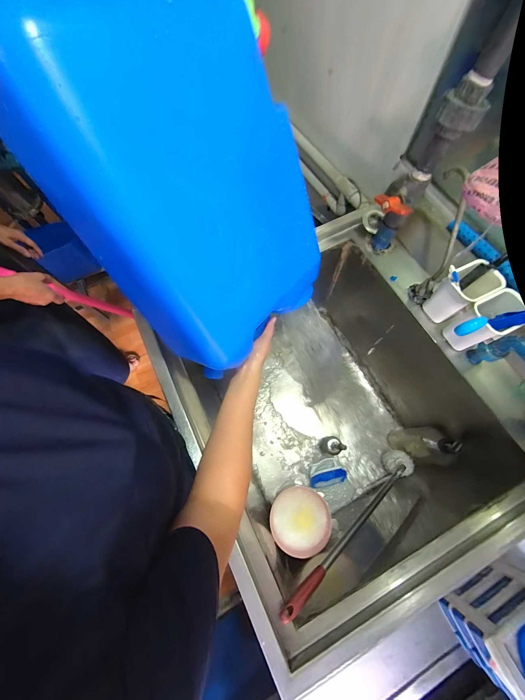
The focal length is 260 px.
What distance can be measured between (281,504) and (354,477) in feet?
0.914

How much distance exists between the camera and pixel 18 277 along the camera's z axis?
57.0 cm

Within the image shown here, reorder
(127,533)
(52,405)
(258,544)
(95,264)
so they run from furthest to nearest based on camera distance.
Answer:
1. (95,264)
2. (258,544)
3. (52,405)
4. (127,533)

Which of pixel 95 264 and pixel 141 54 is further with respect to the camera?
pixel 95 264

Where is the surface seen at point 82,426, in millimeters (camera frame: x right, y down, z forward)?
(-153, 66, 220)

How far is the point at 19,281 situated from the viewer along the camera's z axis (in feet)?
1.860

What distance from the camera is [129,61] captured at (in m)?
0.237

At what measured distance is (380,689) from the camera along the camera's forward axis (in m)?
0.521

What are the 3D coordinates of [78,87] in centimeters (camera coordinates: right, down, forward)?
(-16.3, -23.2, 22.8)

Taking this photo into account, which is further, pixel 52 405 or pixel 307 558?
pixel 307 558

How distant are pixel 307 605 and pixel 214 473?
31.0 centimetres

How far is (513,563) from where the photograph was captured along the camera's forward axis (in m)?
0.540

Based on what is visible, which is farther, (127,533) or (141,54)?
(141,54)

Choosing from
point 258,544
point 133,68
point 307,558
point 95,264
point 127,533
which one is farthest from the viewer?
point 95,264

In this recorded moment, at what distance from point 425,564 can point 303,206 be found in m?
0.625

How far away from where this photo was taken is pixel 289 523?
645 mm

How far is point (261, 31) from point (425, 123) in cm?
43.4

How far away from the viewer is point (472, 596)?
533 millimetres

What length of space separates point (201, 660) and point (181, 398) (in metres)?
0.392

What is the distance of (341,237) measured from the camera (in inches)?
26.54

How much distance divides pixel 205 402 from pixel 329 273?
0.527m

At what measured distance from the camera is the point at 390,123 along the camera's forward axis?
2.063 feet

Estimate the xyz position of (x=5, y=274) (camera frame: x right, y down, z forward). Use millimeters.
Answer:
(-567, -165, 568)
